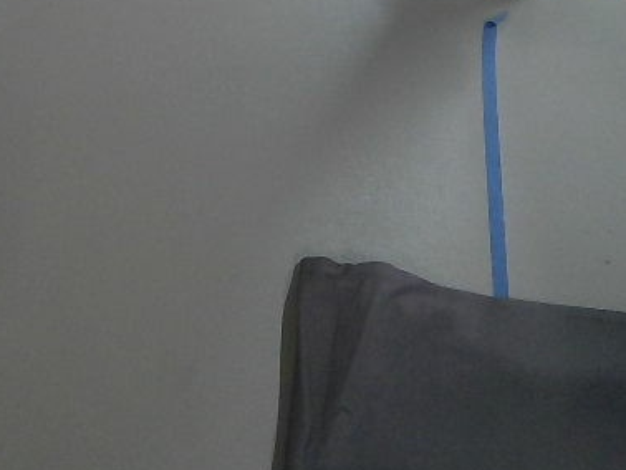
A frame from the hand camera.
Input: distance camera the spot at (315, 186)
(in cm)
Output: The depth is 44.0 cm.
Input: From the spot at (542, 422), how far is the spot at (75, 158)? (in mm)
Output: Around 289 mm.
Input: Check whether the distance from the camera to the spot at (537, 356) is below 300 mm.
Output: nope
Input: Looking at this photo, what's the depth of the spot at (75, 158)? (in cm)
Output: Somewhere near 39.9 cm.
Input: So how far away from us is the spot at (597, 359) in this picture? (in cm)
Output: That's 46.0 cm.
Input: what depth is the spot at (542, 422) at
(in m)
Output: Roughly 0.436 m from the viewpoint.
